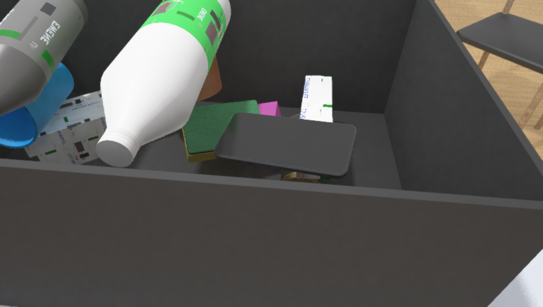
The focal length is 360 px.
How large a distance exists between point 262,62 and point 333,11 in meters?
0.139

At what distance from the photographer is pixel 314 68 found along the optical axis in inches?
23.64

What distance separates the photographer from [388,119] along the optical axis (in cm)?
61.7

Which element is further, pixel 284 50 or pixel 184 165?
pixel 284 50

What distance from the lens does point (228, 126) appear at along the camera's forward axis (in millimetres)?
417

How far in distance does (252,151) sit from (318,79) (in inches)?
8.51

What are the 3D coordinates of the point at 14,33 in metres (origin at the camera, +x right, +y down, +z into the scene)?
(-0.267, -0.125, 0.377)

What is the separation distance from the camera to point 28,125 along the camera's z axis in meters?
0.487

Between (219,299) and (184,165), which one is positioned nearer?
(219,299)

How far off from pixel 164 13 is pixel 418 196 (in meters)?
0.326

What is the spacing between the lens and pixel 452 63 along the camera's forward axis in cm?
38.4

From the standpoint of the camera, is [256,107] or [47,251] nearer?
[47,251]

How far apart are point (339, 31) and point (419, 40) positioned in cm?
12.0

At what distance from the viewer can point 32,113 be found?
0.428m

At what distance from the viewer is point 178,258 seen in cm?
28.8

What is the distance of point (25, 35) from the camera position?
38.2cm

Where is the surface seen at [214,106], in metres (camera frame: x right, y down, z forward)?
(-0.079, -0.065, 0.500)
